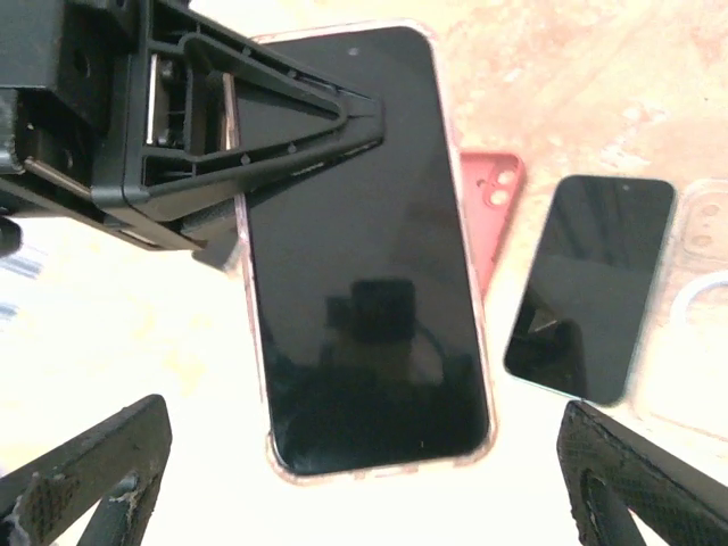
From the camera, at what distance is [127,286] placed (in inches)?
21.40

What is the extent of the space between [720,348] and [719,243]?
0.063m

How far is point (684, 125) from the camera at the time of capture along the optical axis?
29.5 centimetres

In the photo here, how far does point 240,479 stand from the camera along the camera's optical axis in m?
0.357

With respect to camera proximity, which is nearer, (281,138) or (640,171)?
(281,138)

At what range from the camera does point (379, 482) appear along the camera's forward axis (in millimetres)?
302

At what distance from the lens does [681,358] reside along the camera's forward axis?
24.6 cm

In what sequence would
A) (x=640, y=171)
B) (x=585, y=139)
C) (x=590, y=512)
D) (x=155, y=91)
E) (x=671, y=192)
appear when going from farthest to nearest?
(x=585, y=139)
(x=640, y=171)
(x=671, y=192)
(x=155, y=91)
(x=590, y=512)

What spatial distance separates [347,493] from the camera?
31.0 centimetres

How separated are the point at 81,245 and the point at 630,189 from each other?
68.4cm

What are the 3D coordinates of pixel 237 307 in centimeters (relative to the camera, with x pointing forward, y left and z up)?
(43.6, 12.1, -3.6)

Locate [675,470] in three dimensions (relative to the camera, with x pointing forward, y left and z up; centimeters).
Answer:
(6.6, -4.7, -3.0)

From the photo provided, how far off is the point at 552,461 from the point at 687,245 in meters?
0.152

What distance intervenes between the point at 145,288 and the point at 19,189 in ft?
1.454

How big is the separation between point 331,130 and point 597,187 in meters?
0.230

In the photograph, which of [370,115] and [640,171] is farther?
[640,171]

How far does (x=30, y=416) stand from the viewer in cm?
54.1

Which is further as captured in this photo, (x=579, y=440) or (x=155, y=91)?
(x=155, y=91)

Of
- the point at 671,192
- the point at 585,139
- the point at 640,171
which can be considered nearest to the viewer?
the point at 671,192

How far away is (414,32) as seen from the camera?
0.150 m

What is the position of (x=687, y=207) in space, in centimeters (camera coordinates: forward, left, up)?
(27.5, -20.2, 3.9)

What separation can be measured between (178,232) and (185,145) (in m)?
0.040

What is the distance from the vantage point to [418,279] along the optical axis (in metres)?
0.144
